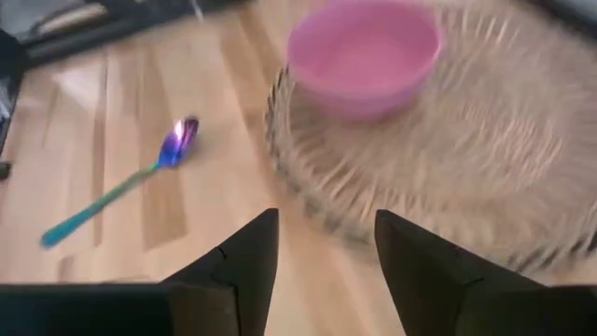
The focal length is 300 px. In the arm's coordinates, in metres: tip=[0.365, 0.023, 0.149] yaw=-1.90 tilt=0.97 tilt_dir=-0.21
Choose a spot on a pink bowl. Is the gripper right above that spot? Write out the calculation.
Pink bowl: pixel (366, 45)
Going straight down, the gripper lands at: (348, 306)
Gap right in the picture ≈ 0.045 m
Gap up in the picture ≈ 0.281 m
Picture right, in the arm's axes = (cos(yaw), sin(yaw)) = (cos(-1.90), sin(-1.90)) = (-0.323, -0.946)
Picture up, in the arm's axes = (-sin(yaw), cos(yaw)) = (0.946, -0.323)
Move = gap right × picture right + gap up × picture up = 0.045 × (-0.323, -0.946) + 0.281 × (0.946, -0.323) = (0.251, -0.133) m
Goal = tip + move = (0.365, 0.023) + (0.251, -0.133) = (0.616, -0.110) m
Length of the move = √(0.251² + (-0.133)²) = 0.284 m
Lined up (within 0.02 m)? 0.284 ≥ 0.02, so no
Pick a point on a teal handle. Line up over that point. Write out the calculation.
Teal handle: pixel (61, 231)
Going straight down, the gripper lands at: (348, 306)
Gap right in the picture ≈ -0.302 m
Gap up in the picture ≈ 0.080 m
Picture right, in the arm's axes = (cos(yaw), sin(yaw)) = (cos(-1.90), sin(-1.90)) = (-0.323, -0.946)
Picture up, in the arm's axes = (-sin(yaw), cos(yaw)) = (0.946, -0.323)
Move = gap right × picture right + gap up × picture up = -0.302 × (-0.323, -0.946) + 0.080 × (0.946, -0.323) = (0.173, 0.260) m
Goal = tip + move = (0.365, 0.023) + (0.173, 0.260) = (0.538, 0.283) m
Length of the move = √(0.173² + 0.260²) = 0.312 m
Lined up before the move (within 0.02 m)? 0.312 ≥ 0.02, so no
